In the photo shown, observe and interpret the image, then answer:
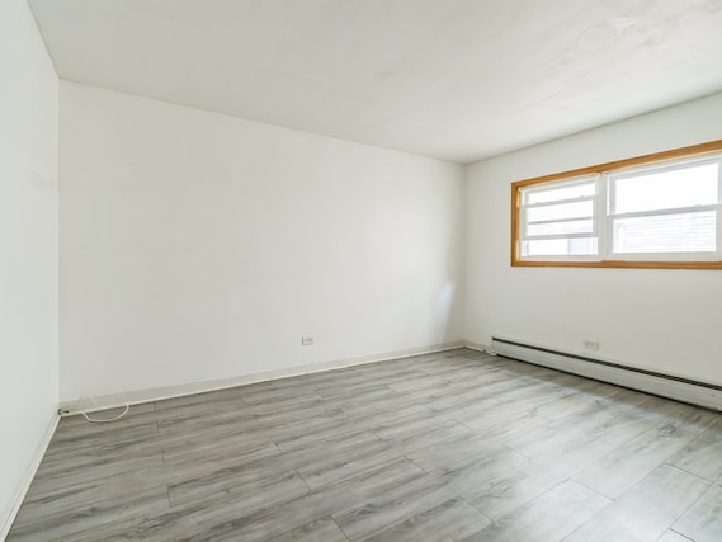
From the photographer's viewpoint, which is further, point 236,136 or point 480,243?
point 480,243

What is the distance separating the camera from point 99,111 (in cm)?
279

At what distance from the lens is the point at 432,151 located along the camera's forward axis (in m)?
4.68

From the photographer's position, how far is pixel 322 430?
2559mm

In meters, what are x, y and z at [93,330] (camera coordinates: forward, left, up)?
(2.80, 2.27, -0.51)

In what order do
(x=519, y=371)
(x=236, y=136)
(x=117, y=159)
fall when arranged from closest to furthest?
(x=117, y=159) < (x=236, y=136) < (x=519, y=371)

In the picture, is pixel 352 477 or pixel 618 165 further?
pixel 618 165

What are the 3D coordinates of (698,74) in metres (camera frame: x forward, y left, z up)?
(2.71, -2.64, 1.54)

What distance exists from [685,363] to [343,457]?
337 cm

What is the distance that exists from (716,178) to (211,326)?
4.96 metres

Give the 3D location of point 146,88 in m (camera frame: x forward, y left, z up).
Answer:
(2.84, 1.84, 1.56)

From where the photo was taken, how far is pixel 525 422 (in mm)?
2789

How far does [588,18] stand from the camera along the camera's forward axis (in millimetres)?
2052

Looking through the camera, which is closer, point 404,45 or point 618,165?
point 404,45

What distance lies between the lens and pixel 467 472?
6.81ft

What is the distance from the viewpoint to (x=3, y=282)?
1575mm

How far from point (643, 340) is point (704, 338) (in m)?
0.45

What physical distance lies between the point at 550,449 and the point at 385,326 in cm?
245

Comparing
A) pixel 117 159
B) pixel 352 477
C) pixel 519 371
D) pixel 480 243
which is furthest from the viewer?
pixel 480 243

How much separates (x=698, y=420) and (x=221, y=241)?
4494 mm

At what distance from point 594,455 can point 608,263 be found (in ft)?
7.55

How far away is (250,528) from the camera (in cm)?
158

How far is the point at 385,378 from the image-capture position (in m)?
3.79
